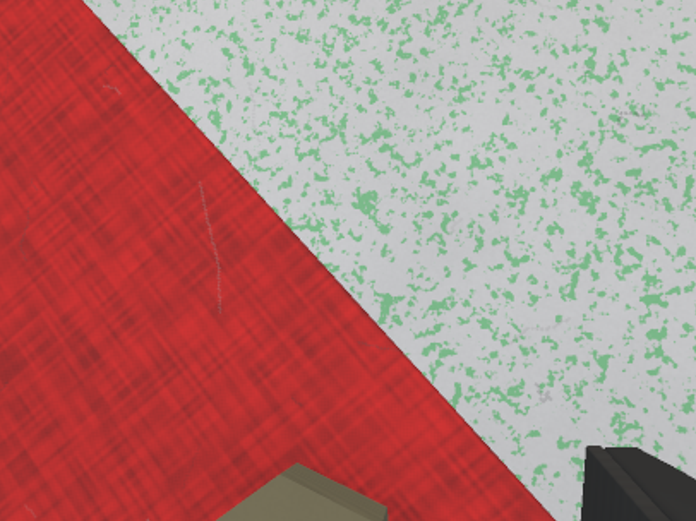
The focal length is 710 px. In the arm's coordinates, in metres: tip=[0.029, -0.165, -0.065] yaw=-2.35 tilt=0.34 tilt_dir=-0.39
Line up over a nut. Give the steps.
Nut: at (304, 508)
Where the gripper would land: (295, 459)
Gap right in the image ≈ 0.005 m
Gap up in the image ≈ -0.006 m
Image right, in the arm's axes = (cos(yaw), sin(yaw)) = (cos(-2.35), sin(-2.35)) = (-0.703, -0.711)
Image up, in the arm's axes = (-sin(yaw), cos(yaw)) = (0.711, -0.703)
Move = gap right × image right + gap up × image up = 0.005 × (-0.703, -0.711) + (-0.006) × (0.711, -0.703) = (-0.008, 0.001) m
Target = tip + move = (0.029, -0.165) + (-0.008, 0.001) = (0.021, -0.164) m
Distance to move = √((-0.008)² + 0.001²) = 0.008 m
Lined up to begin with (within 0.02 m)? 0.008 < 0.02, so yes
